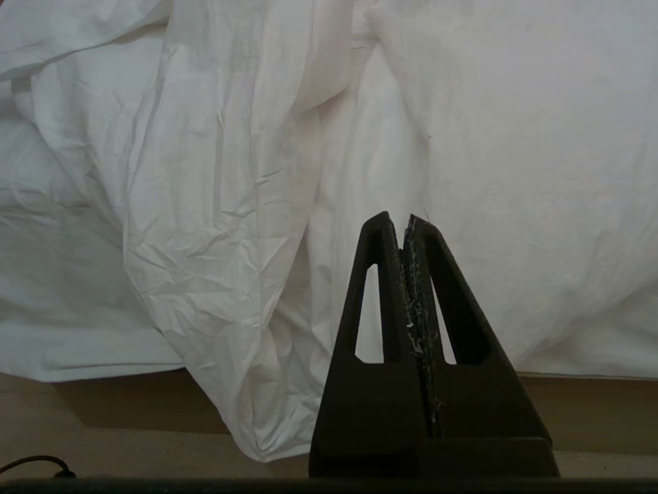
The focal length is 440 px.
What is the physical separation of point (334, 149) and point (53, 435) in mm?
802

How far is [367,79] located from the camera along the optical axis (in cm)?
44.0

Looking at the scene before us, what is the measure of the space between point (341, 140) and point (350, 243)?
0.328 ft

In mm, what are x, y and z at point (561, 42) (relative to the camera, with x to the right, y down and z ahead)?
(200, -176, 363)

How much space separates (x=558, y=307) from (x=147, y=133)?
0.354 metres

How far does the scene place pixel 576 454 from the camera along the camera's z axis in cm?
69.0

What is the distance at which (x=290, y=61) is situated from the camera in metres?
0.346

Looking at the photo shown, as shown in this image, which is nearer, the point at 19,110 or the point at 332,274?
the point at 332,274

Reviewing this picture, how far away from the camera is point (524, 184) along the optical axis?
0.329 m

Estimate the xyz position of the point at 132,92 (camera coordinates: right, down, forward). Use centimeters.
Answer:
(-17.3, -13.7, 41.0)

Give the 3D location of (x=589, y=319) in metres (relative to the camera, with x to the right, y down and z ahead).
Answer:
(0.222, 0.062, 0.357)

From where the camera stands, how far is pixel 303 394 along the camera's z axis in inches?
18.08

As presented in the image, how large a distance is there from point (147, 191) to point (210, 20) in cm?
14.7

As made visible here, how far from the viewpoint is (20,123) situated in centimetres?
53.0

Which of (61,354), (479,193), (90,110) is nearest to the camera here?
(479,193)

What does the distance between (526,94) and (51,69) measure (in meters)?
0.449

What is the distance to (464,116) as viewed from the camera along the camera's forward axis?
1.144 feet

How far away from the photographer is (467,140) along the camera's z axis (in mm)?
342

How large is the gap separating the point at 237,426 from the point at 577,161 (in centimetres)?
38.1

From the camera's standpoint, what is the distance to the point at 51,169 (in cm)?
48.3

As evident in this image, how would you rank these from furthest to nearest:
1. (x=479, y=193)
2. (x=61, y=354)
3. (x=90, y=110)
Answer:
(x=61, y=354) → (x=90, y=110) → (x=479, y=193)

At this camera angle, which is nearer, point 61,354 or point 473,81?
point 473,81
